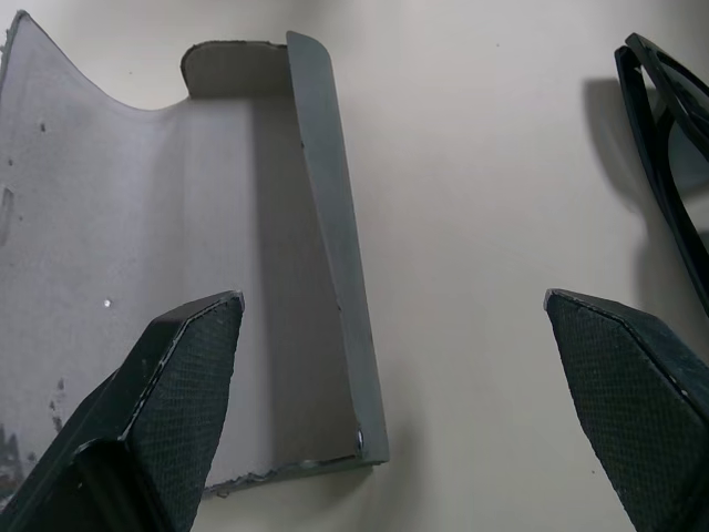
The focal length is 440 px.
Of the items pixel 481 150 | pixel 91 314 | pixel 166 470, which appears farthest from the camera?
pixel 481 150

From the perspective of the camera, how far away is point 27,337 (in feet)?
0.411

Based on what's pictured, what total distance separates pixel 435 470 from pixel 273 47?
15.3cm

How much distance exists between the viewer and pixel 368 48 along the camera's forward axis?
19.4 centimetres

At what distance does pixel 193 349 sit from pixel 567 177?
0.487ft

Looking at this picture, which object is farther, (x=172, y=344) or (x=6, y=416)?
(x=6, y=416)

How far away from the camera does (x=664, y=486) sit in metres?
0.062

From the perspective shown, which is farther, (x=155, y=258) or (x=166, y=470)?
(x=155, y=258)

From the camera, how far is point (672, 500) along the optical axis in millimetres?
61

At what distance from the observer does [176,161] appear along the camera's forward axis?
0.547 ft

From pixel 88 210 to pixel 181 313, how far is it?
0.335 feet

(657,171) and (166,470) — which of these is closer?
(166,470)

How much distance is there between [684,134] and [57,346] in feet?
0.742

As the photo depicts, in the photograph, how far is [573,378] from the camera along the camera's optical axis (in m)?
0.089

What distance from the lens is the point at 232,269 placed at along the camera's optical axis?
0.147 metres

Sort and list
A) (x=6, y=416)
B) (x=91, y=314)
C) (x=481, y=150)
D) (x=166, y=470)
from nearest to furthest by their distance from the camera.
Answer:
(x=166, y=470) → (x=6, y=416) → (x=91, y=314) → (x=481, y=150)

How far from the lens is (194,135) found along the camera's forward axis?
17.0 cm

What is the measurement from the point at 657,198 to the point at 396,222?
9.6 centimetres

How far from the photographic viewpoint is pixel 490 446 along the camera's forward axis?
124 millimetres

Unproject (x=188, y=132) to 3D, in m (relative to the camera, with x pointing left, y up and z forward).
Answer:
(0.066, 0.052, 0.171)

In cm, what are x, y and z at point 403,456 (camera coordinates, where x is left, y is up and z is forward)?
(-1.3, -5.4, 12.5)

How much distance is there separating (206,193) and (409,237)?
2.94 inches

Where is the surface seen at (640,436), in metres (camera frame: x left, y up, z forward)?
(-0.044, -0.027, 0.067)
